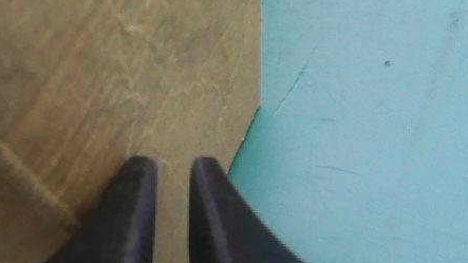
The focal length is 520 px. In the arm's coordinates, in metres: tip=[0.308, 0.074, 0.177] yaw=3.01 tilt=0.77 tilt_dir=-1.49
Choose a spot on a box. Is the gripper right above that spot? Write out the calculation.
Box: at (172, 30)
Going straight down, the gripper lands at: (216, 231)
Gap right in the picture ≈ 0.002 m
Gap up in the picture ≈ 0.035 m
Picture right, in the arm's axes = (cos(yaw), sin(yaw)) = (cos(3.01), sin(3.01)) = (-0.991, 0.131)
Picture up, in the arm's axes = (-sin(yaw), cos(yaw)) = (-0.131, -0.991)
Move = gap right × picture right + gap up × picture up = 0.002 × (-0.991, 0.131) + 0.035 × (-0.131, -0.991) = (-0.007, -0.034) m
Target = tip + move = (0.308, 0.074) + (-0.007, -0.034) = (0.301, 0.040) m
Distance to move = √((-0.007)² + (-0.034)²) = 0.035 m
Lined up (within 0.02 m)? 0.035 ≥ 0.02, so no
